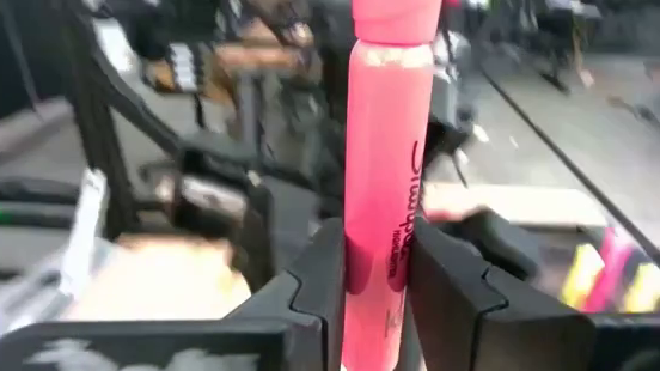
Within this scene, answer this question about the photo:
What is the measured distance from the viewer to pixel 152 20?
164.5cm

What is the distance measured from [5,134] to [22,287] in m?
3.009

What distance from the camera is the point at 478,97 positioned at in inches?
145.38

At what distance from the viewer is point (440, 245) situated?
85mm

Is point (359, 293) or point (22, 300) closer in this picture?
point (359, 293)

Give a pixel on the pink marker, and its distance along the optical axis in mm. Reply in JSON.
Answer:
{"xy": [390, 164], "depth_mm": 79}

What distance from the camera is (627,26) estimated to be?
165.91 inches

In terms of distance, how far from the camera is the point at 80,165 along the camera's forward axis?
94.14 inches

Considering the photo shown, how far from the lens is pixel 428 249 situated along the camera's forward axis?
3.31 inches

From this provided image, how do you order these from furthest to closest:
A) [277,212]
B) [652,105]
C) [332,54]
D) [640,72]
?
[640,72], [652,105], [332,54], [277,212]

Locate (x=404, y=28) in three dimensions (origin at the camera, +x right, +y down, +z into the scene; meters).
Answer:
(0.013, -0.028, 0.067)

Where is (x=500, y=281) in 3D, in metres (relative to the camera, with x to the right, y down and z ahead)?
(0.030, 0.017, 0.068)

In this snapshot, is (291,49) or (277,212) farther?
(291,49)

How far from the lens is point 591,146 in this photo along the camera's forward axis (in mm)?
2850

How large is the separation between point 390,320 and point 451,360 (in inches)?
1.19

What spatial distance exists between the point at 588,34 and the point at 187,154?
536.9 cm

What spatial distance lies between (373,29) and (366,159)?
0.025 metres

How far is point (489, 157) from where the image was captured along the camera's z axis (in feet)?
8.740
